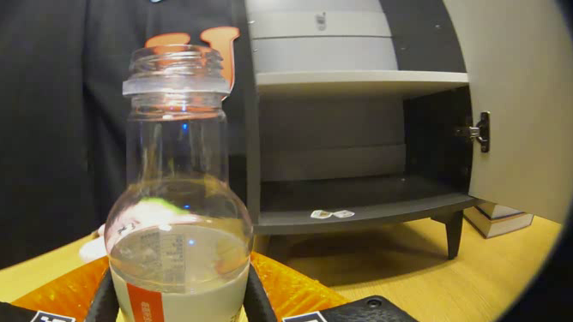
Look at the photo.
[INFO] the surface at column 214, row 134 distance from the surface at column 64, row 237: 88.2 centimeters
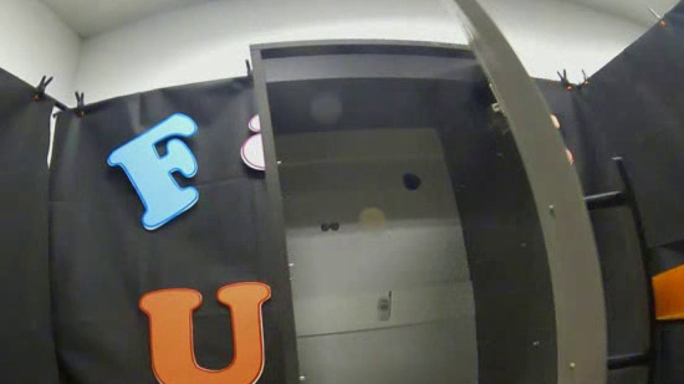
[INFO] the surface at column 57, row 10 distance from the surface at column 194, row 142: 159.7 centimeters
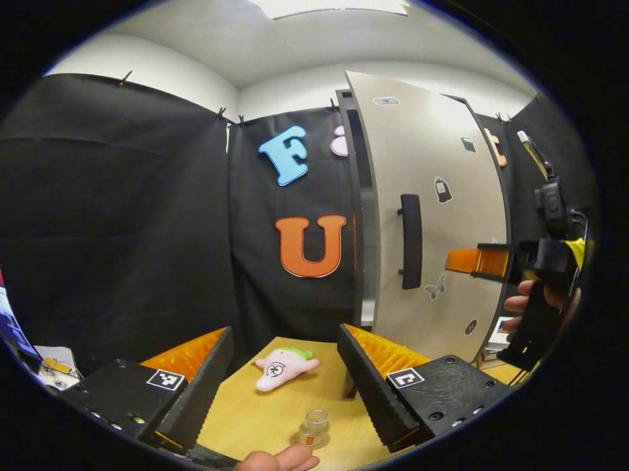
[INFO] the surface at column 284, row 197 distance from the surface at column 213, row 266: 47.6 centimeters
